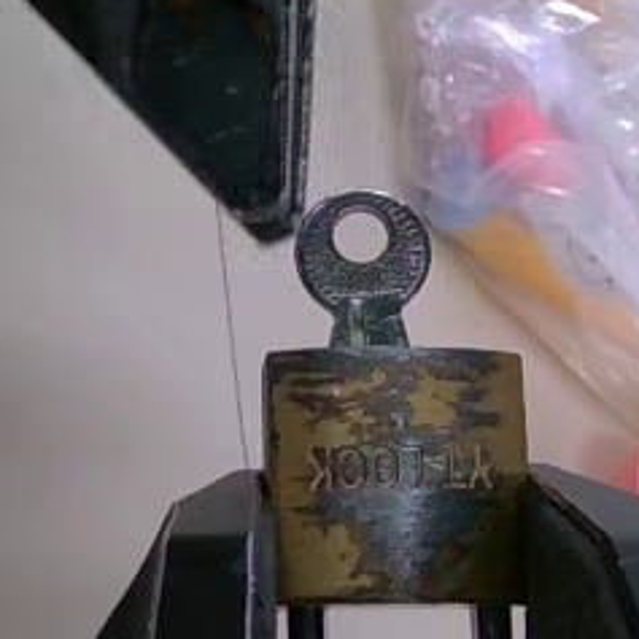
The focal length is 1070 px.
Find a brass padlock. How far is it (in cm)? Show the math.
Pixel: (397, 443)
Endpoints: (273, 505), (519, 505)
Size in the image = 519 - 273 = 246 px
True size ~ 2.2 cm
Distance = focal length * true size / size in the image = 1070 * 2.2 / 246 = 9.6 cm
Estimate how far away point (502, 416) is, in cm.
9.8
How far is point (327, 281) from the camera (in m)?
0.11
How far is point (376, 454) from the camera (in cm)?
9.6
